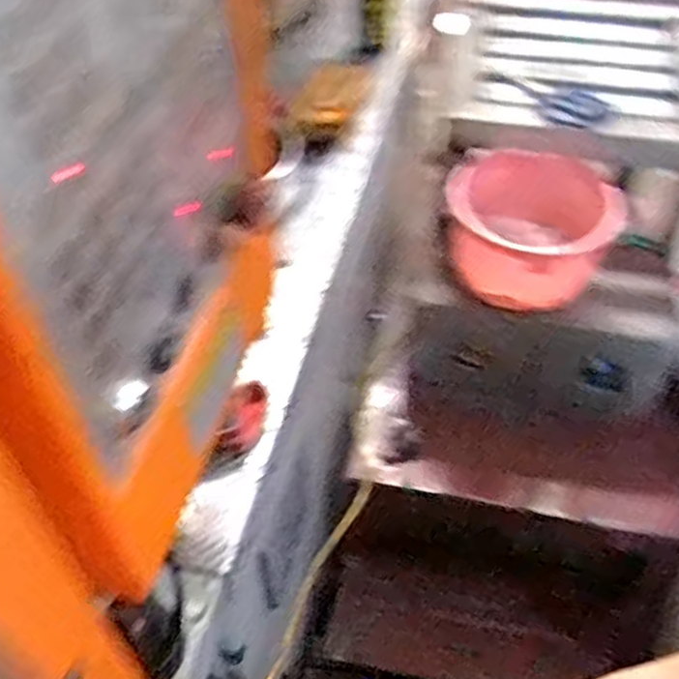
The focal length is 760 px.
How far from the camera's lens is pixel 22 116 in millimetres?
281

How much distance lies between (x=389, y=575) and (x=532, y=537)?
241 millimetres

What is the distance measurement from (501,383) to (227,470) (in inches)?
22.65

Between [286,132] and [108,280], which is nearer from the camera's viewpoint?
[108,280]

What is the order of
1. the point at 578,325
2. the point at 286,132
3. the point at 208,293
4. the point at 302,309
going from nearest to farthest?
the point at 208,293 < the point at 302,309 < the point at 286,132 < the point at 578,325

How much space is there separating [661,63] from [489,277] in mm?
469

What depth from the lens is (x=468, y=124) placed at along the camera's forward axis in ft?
3.54

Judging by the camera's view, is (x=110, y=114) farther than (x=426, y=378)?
No

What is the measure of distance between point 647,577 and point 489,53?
815 millimetres

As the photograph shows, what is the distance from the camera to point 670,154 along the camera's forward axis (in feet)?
3.36

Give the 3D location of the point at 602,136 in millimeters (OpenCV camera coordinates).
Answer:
(360, -278, 1047)

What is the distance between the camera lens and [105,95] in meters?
0.33

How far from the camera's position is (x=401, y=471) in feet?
3.58

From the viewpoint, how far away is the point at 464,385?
1.17m

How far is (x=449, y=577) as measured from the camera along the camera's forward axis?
116.4 cm

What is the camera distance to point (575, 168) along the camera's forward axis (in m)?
1.08

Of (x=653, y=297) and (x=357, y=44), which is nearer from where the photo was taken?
(x=653, y=297)

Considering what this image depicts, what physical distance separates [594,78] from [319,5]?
43.4 centimetres

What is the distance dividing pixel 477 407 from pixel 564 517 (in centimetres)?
23.2

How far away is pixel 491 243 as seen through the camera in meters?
0.99

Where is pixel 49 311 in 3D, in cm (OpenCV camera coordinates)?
(-12.0, -1.1, 31.6)

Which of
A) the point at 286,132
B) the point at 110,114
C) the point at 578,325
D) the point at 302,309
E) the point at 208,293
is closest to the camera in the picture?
the point at 110,114

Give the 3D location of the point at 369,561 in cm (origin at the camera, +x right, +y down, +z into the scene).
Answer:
(4.8, 34.8, 118.4)
